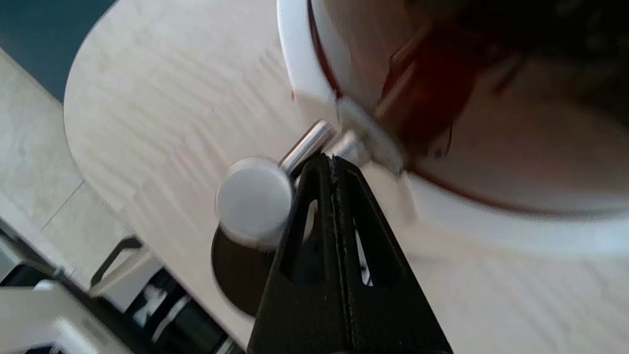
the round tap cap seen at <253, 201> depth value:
12cm
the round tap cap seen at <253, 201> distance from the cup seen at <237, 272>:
11cm
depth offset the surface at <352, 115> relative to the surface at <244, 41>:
-29cm
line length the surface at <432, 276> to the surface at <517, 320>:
8cm
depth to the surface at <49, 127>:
133cm
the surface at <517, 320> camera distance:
34cm
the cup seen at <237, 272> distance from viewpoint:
21cm
